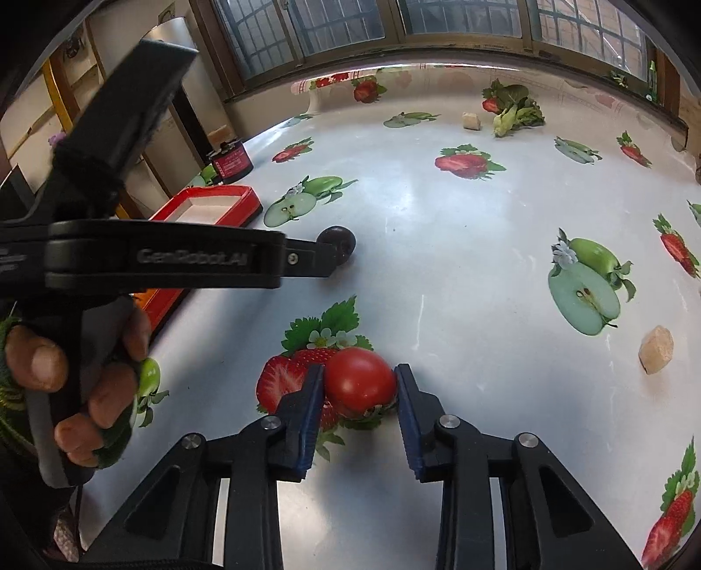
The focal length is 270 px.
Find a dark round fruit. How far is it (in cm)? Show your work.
Pixel: (339, 236)
Endpoints: (327, 228), (350, 255)
Size in pixels = sqrt((350 - 327)^2 + (255 - 228)^2) = 35 px
Physical size ≈ 2.4 cm
Distance = focal length * physical size / size in pixels = 270 * 2.4 / 35 = 18.5 cm
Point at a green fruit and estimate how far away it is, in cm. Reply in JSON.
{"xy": [293, 206], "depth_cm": 25.6}
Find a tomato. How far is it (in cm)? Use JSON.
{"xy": [359, 380], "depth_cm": 10.4}
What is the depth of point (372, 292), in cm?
16.8
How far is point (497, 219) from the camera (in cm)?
18.1
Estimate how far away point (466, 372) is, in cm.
12.5
